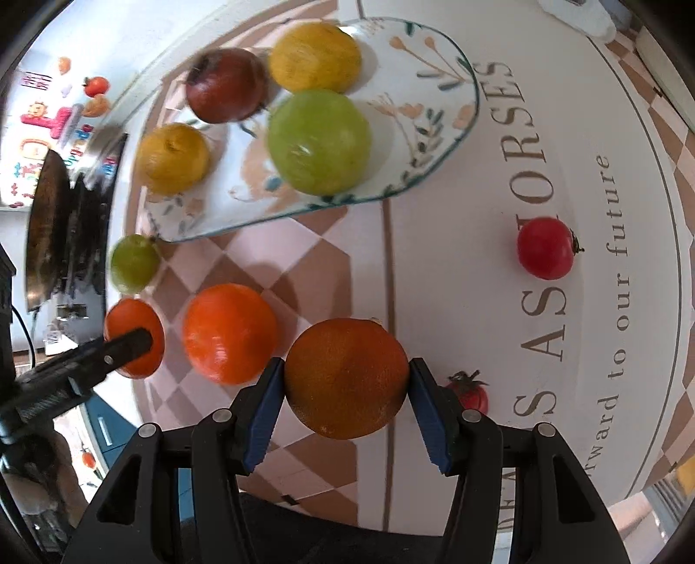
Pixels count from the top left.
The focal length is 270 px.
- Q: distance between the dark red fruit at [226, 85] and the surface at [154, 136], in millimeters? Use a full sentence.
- The dark red fruit at [226, 85] and the surface at [154, 136] sit about 70 millimeters from each other.
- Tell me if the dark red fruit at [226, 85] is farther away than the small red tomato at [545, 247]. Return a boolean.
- True
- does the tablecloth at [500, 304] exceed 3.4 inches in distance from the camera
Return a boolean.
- True
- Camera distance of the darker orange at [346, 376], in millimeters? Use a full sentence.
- Relative to the camera, the darker orange at [346, 376] sits at a depth of 95 millimeters.
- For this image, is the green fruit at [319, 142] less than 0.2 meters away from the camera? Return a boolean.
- True
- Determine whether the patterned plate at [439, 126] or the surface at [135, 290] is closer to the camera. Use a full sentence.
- The patterned plate at [439, 126] and the surface at [135, 290] differ in depth, and the closer of them is the patterned plate at [439, 126].
